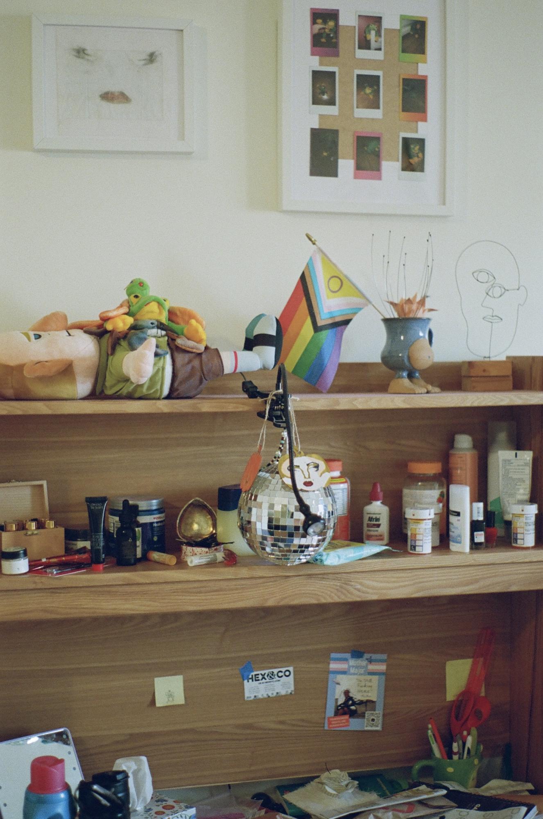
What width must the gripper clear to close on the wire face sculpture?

~0.1 meters.

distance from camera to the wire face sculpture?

~1.8 meters.

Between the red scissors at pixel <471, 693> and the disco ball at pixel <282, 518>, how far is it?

~0.5 meters.

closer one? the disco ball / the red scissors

The disco ball.

